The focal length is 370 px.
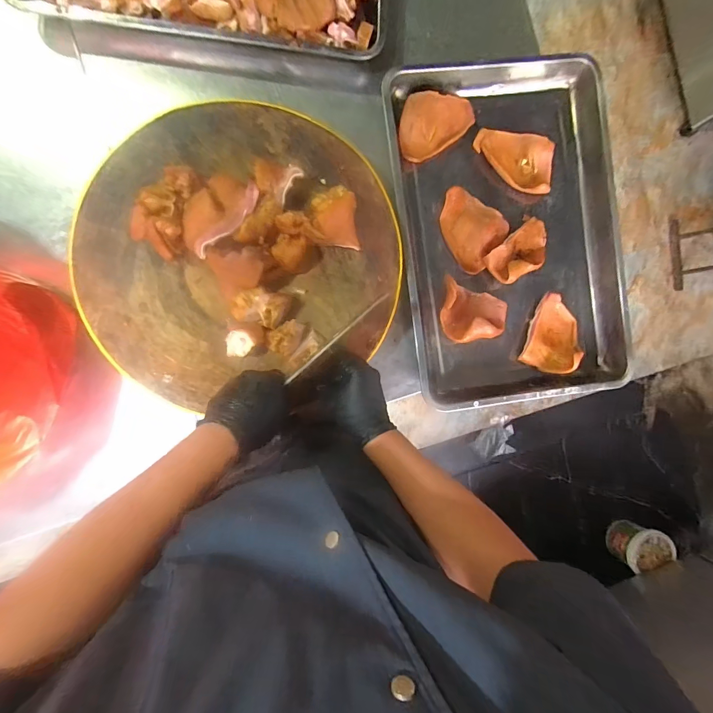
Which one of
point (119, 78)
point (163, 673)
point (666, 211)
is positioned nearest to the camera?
point (163, 673)

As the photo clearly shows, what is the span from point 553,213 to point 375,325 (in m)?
0.411

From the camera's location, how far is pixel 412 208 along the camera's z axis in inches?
26.36

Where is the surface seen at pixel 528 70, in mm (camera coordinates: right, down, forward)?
(314, -522, 676)

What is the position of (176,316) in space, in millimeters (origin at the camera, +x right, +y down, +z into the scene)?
(-270, -59, 556)

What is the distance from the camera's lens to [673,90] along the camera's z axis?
1.495m

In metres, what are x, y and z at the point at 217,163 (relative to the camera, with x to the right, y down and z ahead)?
(-0.207, -0.287, 0.552)

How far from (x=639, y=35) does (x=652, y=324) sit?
116.2cm

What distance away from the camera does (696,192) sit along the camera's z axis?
1527 mm

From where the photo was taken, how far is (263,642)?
216 mm

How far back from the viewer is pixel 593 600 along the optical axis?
12.51 inches

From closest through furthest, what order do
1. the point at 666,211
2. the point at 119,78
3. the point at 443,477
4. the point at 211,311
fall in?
1. the point at 443,477
2. the point at 211,311
3. the point at 119,78
4. the point at 666,211

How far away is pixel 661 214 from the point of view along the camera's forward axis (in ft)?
5.067

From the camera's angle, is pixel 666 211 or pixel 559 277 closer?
pixel 559 277

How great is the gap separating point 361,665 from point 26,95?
2.880ft

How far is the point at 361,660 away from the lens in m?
0.209

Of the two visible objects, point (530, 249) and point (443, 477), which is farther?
point (530, 249)

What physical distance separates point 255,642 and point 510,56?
92.0 centimetres

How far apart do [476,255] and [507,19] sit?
1.459ft

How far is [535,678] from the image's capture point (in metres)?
0.197

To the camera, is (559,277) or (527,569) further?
(559,277)

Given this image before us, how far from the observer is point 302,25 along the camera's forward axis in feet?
1.973

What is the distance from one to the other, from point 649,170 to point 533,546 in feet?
5.606
